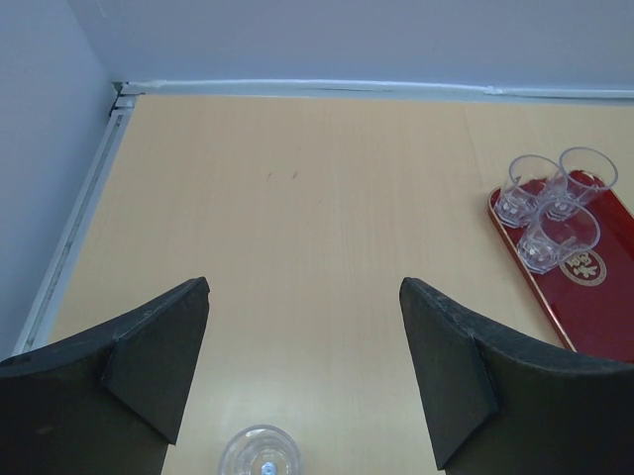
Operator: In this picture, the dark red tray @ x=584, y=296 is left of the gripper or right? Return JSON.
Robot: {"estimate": "right"}
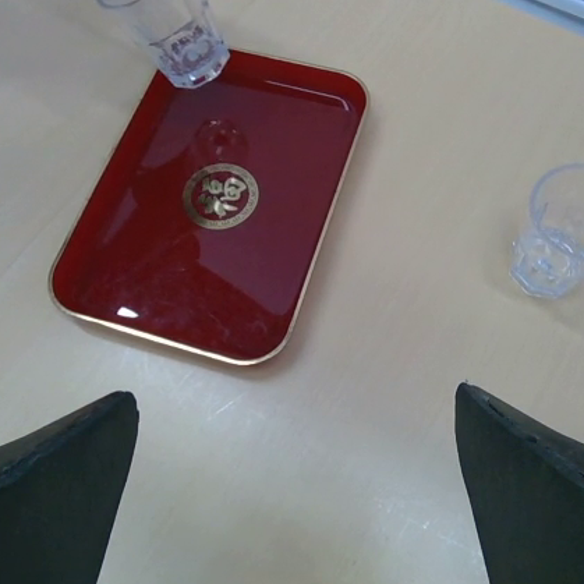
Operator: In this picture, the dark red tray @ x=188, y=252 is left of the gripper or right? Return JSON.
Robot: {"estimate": "left"}
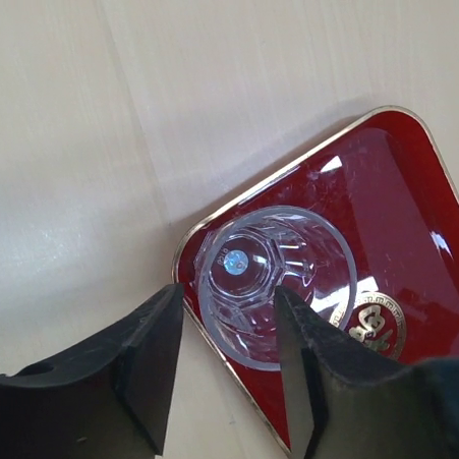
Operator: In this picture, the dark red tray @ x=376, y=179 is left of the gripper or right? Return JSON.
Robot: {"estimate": "right"}
